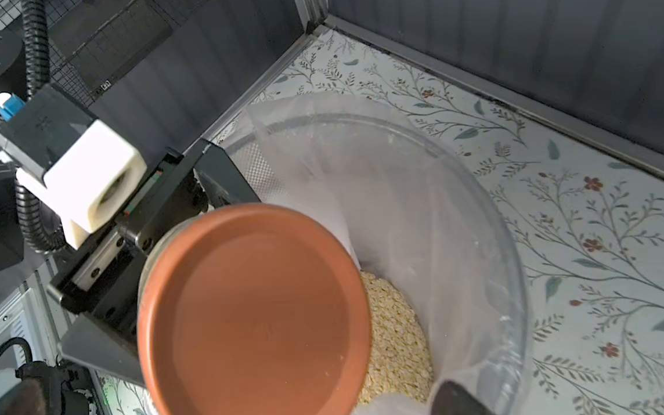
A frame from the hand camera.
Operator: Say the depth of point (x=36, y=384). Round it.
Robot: 0.08 m
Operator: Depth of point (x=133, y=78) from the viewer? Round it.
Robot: 0.61 m
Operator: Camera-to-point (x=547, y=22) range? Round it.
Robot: 0.53 m
